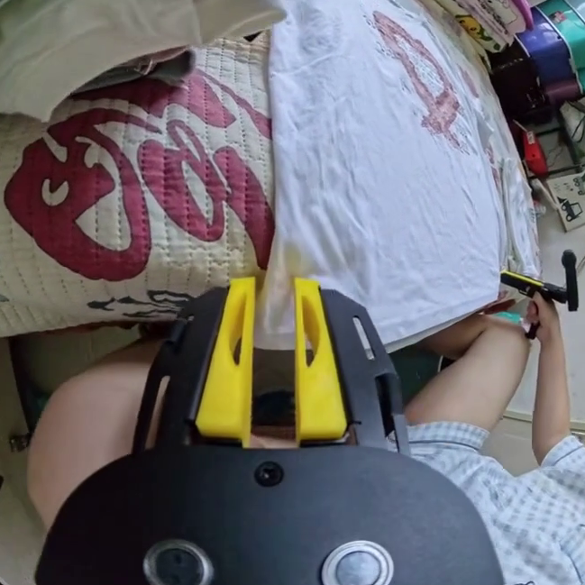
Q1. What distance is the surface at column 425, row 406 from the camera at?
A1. About 47.6 centimeters.

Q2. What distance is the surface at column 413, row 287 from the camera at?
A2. About 25.2 centimeters.

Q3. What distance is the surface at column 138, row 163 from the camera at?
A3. About 12.3 centimeters.

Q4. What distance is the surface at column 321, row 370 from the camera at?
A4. About 7.9 centimeters.

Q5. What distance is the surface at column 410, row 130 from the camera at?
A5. About 26.1 centimeters.

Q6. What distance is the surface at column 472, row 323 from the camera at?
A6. About 55.5 centimeters.

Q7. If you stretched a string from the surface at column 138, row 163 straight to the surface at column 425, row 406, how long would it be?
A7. About 61.1 centimeters.

